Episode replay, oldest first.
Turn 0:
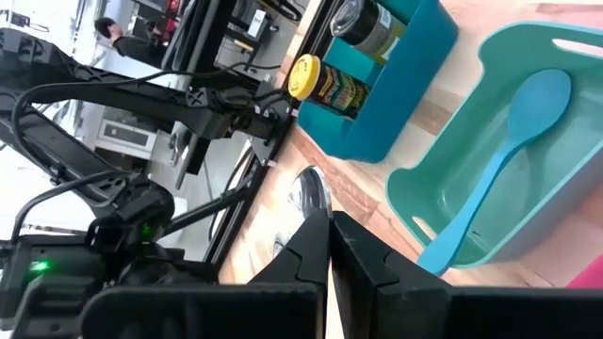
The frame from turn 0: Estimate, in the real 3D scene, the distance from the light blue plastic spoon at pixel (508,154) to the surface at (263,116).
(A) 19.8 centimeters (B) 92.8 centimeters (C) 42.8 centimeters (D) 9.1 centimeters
C
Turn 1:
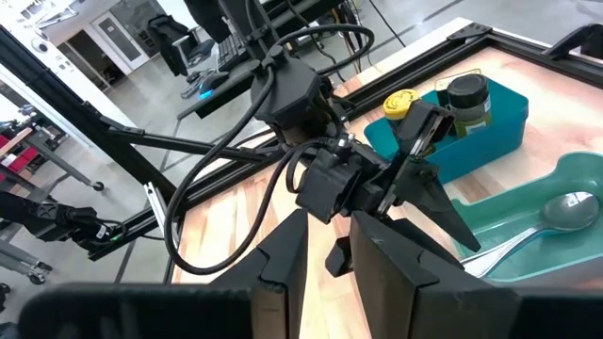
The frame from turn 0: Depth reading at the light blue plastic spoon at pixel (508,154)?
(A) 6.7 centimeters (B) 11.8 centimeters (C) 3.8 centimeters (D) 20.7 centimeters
D
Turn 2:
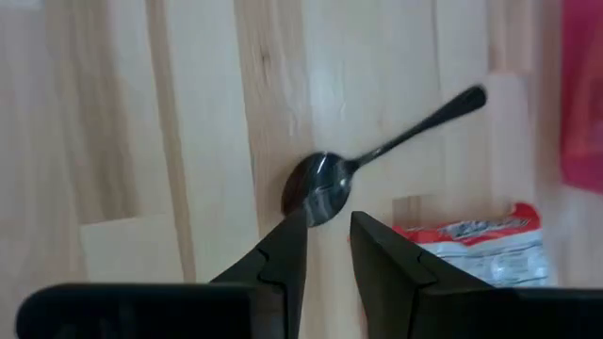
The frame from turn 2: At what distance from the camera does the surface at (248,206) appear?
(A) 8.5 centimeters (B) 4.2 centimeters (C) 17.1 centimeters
C
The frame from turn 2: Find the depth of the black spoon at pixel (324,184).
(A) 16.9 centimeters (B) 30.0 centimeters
A
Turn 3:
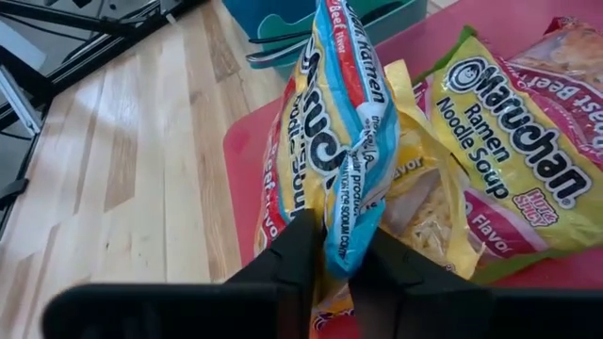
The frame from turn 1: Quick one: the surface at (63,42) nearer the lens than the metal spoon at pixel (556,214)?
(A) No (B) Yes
A
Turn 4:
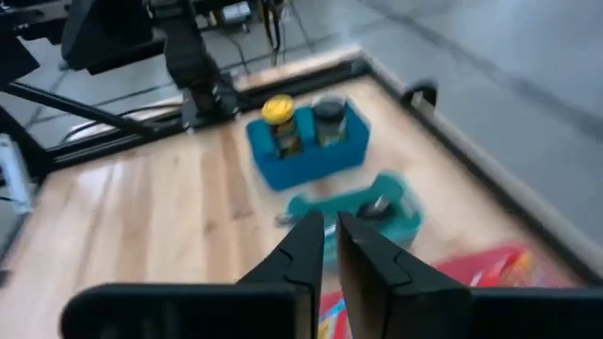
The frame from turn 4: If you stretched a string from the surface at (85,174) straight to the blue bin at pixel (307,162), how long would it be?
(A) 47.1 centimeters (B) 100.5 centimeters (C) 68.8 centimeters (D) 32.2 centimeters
A
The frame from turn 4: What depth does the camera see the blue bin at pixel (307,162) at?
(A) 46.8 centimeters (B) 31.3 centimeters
A
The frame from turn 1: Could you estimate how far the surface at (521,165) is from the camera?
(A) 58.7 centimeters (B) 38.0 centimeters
B
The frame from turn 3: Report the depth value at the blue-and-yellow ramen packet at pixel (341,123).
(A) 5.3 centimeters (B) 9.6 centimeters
B
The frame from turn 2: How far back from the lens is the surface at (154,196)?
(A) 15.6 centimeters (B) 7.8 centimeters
A
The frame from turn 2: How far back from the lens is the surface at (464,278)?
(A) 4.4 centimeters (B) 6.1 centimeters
B
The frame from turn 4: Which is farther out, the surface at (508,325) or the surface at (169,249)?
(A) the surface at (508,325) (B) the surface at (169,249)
B
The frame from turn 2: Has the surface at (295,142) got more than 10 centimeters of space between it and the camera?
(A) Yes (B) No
A
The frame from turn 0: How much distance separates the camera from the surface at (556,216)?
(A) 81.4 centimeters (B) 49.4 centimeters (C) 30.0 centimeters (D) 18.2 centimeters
D
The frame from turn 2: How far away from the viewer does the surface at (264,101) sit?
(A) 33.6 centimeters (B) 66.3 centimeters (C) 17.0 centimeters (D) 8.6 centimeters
C
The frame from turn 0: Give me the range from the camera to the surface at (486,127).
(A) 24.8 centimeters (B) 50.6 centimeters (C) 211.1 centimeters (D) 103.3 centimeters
A
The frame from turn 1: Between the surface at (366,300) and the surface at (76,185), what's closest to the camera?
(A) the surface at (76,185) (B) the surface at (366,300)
B
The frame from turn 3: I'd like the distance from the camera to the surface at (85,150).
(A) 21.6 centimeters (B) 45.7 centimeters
B
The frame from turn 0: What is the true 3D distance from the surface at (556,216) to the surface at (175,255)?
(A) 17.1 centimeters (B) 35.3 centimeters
B
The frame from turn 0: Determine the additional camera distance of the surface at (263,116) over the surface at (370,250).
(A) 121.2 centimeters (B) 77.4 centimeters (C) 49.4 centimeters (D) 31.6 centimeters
C
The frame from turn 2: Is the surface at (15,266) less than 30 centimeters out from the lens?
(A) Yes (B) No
A
